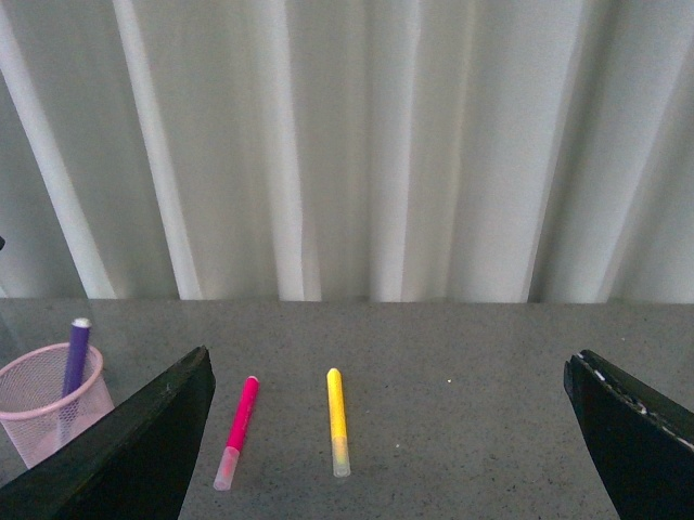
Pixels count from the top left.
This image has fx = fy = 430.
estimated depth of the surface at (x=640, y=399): 78 mm
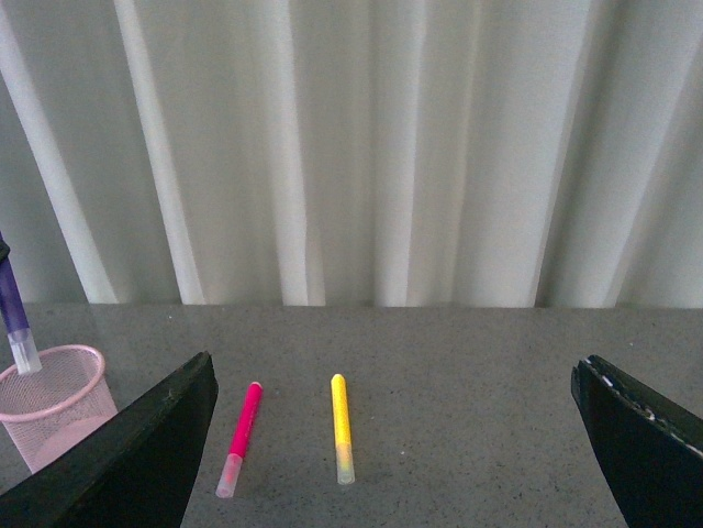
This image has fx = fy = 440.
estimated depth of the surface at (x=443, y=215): 611 mm
